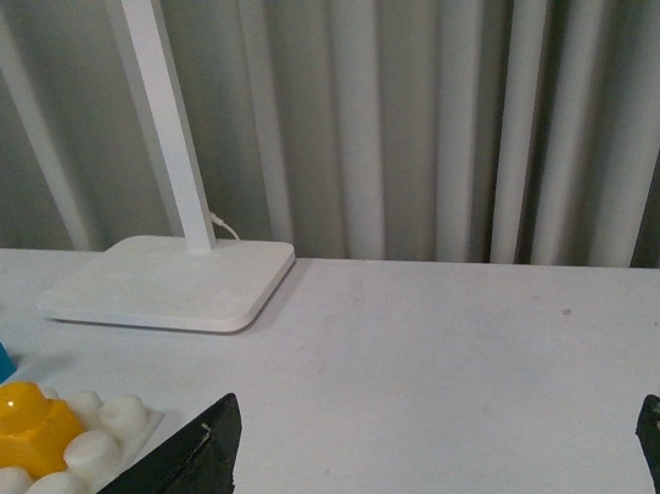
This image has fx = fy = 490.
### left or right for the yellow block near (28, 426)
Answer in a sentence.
Relative to the gripper, the yellow block near (28, 426) is on the left.

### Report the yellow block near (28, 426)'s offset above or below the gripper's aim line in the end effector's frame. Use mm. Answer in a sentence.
In the wrist camera image, the vertical offset of the yellow block near (28, 426) from the gripper's pointing line is 120 mm down.

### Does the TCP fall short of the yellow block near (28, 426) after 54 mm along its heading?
Yes.

